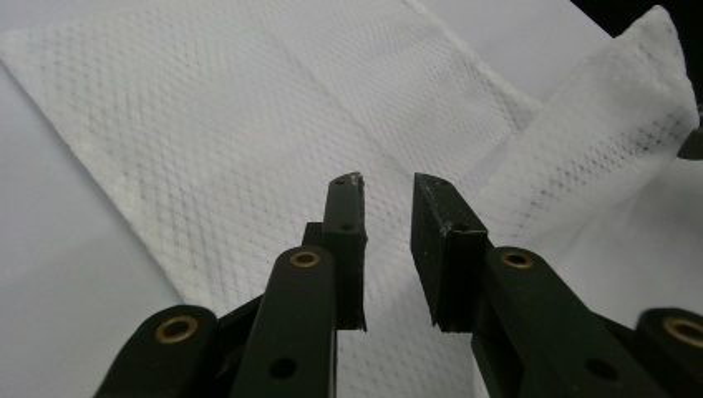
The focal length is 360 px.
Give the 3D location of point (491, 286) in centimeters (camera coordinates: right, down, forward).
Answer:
(2.8, 1.7, 7.2)

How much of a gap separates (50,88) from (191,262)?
0.115m

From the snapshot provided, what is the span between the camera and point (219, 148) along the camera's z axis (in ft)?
0.630

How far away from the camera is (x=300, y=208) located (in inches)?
7.53

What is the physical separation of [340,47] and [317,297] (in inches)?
9.13

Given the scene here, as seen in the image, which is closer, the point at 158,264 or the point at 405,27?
the point at 158,264

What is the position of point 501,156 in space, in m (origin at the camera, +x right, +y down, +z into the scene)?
(0.110, -0.031, 0.263)

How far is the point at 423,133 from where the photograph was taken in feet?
0.811

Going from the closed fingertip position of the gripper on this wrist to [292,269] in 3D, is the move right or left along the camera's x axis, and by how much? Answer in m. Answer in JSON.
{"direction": "left", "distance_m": 0.022}

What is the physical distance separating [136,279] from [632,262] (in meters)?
0.315

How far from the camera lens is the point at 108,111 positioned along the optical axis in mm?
181

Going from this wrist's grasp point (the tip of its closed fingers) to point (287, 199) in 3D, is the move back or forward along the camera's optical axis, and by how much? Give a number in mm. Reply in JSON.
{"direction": "forward", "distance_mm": 80}

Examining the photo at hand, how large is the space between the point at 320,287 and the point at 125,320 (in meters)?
0.120

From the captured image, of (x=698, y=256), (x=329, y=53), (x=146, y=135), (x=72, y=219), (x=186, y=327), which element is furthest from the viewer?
(x=698, y=256)

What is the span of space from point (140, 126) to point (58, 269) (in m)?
0.077

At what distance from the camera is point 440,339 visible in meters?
0.184

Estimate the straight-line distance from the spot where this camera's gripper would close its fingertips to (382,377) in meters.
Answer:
0.098

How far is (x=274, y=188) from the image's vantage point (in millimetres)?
192

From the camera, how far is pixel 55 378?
0.424 feet

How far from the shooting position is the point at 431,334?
18.4 cm

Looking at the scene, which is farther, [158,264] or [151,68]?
[151,68]

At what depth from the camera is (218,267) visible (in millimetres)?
165

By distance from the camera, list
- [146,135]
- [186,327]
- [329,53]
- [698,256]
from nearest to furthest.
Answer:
1. [186,327]
2. [146,135]
3. [329,53]
4. [698,256]

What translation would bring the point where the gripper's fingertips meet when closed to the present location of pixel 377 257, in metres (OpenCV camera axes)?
(0.004, 0.030, 0.082)

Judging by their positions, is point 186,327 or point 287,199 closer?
point 186,327

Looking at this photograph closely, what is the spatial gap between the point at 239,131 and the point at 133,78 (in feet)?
0.207

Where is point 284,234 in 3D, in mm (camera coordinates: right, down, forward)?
(-34, 18, 182)
